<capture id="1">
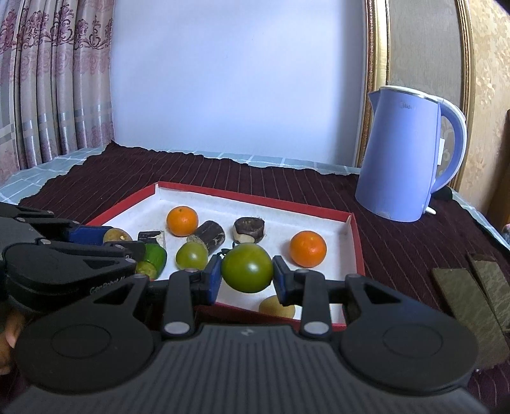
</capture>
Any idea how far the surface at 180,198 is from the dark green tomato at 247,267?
~10.9 inches
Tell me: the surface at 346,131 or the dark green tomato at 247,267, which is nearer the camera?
the dark green tomato at 247,267
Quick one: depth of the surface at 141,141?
~43.4 inches
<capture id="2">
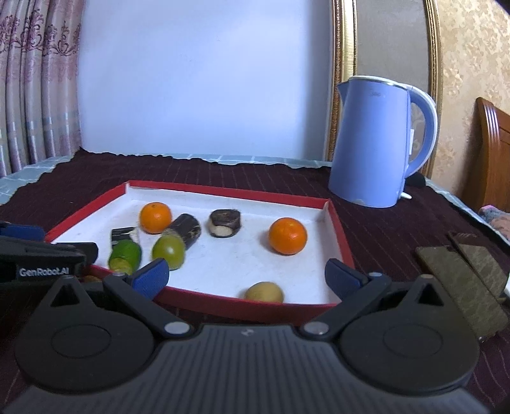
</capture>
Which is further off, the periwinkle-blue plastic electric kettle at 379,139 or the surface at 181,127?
the surface at 181,127
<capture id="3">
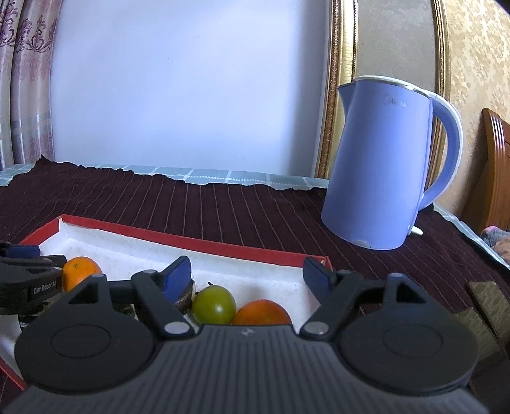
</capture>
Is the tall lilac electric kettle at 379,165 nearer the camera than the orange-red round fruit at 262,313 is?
no
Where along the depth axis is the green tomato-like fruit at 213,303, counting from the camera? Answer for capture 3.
~6.2 inches
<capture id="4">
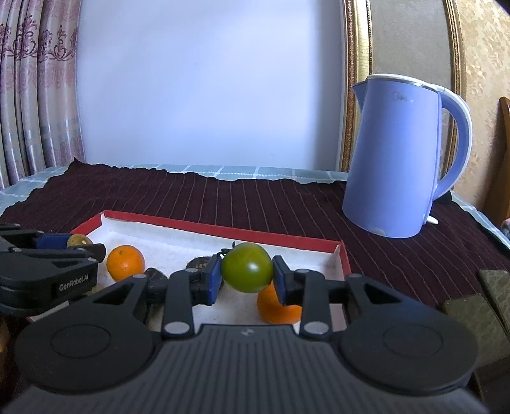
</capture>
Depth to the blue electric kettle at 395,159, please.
~10.9 inches
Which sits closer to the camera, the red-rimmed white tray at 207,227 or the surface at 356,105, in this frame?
the red-rimmed white tray at 207,227
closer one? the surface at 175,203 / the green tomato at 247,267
the green tomato at 247,267
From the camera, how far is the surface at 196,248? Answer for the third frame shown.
~8.8 inches
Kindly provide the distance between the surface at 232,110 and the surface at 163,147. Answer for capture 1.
~15.8 inches
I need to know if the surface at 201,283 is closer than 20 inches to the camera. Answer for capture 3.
yes
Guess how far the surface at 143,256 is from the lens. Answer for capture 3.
~9.1 inches
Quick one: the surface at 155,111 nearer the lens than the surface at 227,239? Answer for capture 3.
no
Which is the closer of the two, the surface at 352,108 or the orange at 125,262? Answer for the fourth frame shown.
the orange at 125,262
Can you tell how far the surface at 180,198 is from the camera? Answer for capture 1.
~14.9 inches
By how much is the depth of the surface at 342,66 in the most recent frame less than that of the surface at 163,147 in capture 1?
19.0 inches
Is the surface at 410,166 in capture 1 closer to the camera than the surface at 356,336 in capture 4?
no
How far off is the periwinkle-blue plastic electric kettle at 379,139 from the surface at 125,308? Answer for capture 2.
~16.6 inches
